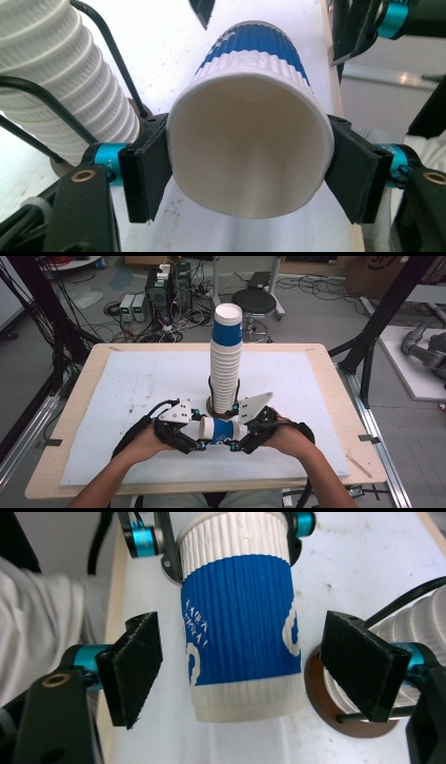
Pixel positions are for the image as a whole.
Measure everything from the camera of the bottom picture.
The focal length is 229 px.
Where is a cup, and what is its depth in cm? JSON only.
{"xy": [242, 627], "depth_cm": 10.1}
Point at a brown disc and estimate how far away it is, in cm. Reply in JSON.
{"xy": [326, 705], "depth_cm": 21.9}
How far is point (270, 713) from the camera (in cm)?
9.9
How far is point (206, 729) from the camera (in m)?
0.20
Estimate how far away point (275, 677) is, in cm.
10.1
